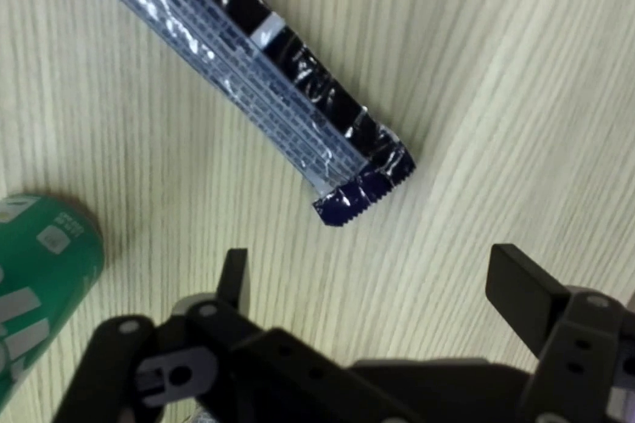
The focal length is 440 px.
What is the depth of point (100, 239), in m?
0.209
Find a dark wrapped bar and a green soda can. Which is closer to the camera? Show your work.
Dark wrapped bar: pixel (269, 86), depth ≈ 16.5 cm
Green soda can: pixel (2, 298), depth ≈ 14.4 cm
Depths: 14.4 < 16.5
Answer: green soda can
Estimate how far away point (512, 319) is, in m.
0.142
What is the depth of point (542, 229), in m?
0.216
